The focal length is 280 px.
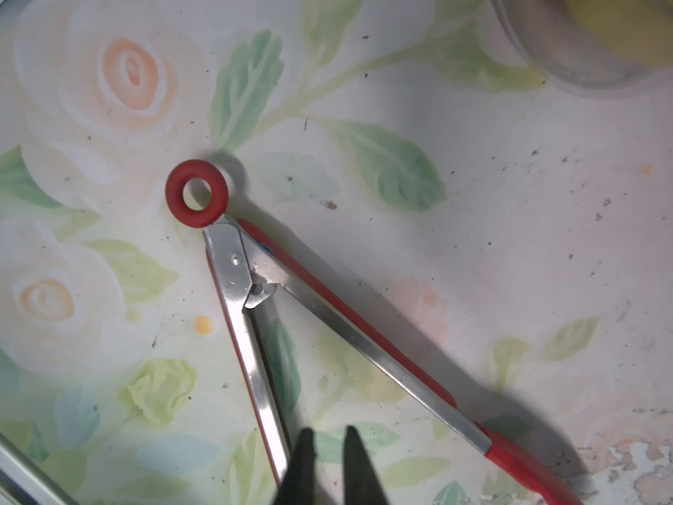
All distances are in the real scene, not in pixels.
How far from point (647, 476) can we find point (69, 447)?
0.306m

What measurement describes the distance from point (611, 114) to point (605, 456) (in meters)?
0.163

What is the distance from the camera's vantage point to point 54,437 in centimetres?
12.6

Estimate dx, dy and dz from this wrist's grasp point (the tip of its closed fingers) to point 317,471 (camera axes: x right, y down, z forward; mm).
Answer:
(-7, 49, 47)

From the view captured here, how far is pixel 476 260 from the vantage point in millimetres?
132

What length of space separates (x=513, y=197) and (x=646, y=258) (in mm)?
73

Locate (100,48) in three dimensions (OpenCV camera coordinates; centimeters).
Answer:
(-9.0, -7.3, 11.0)

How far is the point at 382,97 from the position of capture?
0.392ft

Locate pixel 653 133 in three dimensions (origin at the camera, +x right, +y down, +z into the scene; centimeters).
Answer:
(13.7, -4.8, 13.1)

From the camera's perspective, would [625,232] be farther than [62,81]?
Yes

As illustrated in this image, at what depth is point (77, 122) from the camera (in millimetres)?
112

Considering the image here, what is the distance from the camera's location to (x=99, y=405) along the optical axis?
0.126m

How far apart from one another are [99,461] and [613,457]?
10.60 inches

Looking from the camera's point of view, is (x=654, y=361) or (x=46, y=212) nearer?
(x=46, y=212)

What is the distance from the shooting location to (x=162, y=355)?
125 mm

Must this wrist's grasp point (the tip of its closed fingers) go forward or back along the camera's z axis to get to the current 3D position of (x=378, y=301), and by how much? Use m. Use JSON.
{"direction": "forward", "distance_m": 0.039}

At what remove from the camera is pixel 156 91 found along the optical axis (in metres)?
0.113

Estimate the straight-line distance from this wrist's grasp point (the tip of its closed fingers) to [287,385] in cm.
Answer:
4.5

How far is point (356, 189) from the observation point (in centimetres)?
12.4

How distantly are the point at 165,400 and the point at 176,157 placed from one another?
0.342 feet

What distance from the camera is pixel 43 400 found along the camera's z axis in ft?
0.404

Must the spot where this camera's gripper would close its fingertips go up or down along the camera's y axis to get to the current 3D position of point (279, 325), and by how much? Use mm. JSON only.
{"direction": "up", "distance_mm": 24}

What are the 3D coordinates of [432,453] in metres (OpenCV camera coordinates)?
(0.050, 0.098, 0.142)

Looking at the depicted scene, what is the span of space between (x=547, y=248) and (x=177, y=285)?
0.553 feet
